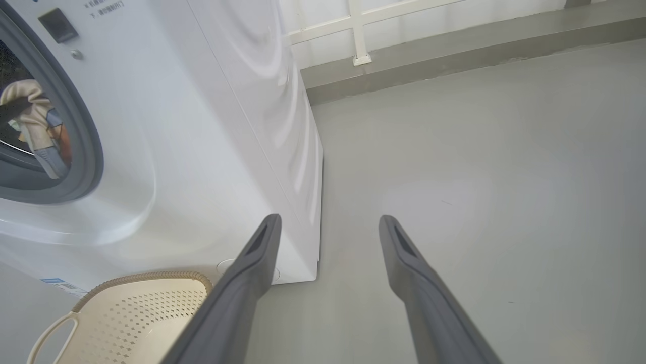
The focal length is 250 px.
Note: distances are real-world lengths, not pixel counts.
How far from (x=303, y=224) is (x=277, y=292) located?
15.8 centimetres

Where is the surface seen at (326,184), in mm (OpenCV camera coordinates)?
(6, -49, 670)

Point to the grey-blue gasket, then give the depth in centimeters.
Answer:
(89, 151), 27.5 centimeters

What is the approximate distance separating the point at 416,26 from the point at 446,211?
0.882 m

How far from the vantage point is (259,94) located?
1.068 feet

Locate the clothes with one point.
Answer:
(35, 116)

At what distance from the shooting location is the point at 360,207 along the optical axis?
1.913 feet

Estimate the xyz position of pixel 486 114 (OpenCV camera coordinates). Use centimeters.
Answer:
(45.5, -24.9, 69.2)

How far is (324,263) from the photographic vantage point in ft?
1.661

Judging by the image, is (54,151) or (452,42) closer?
(54,151)

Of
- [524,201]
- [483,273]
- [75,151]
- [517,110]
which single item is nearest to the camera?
[75,151]

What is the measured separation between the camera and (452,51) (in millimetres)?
867

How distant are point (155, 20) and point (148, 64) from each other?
3.4 cm

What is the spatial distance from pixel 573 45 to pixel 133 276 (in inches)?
55.75

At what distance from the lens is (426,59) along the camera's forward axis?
2.880ft

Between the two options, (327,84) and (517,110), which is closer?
(517,110)

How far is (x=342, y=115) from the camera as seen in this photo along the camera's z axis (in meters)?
0.913

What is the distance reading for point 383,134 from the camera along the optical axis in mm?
757

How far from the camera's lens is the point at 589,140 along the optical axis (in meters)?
0.533
